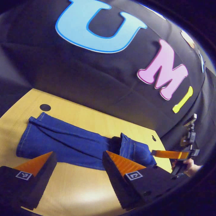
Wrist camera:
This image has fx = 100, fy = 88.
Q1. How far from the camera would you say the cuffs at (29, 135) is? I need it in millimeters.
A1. The cuffs at (29, 135) have a depth from the camera of 231 mm.

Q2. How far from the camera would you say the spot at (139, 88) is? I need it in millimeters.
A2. The spot at (139, 88) has a depth from the camera of 476 mm.

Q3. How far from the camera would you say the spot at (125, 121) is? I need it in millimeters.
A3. The spot at (125, 121) has a depth from the camera of 664 mm.

